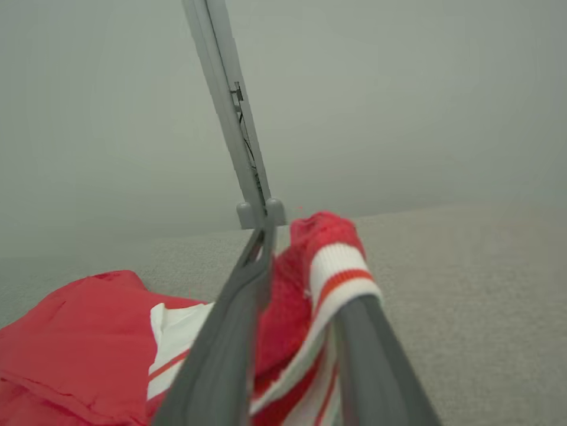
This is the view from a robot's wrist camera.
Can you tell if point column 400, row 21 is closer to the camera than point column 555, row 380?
No.
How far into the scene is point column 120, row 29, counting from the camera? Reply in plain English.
Point column 120, row 29 has a depth from the camera of 51 cm.
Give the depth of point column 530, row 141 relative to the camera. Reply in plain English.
The distance between the lens and point column 530, row 141 is 54 cm.
